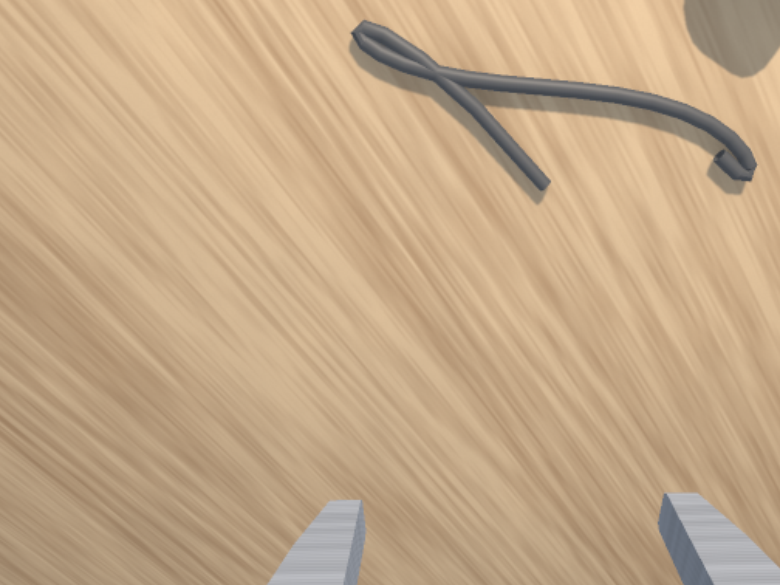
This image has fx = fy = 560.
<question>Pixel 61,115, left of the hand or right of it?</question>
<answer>For pixel 61,115, it's left.</answer>
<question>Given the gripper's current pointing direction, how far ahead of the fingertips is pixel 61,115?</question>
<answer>About 17.0cm along the axis.</answer>
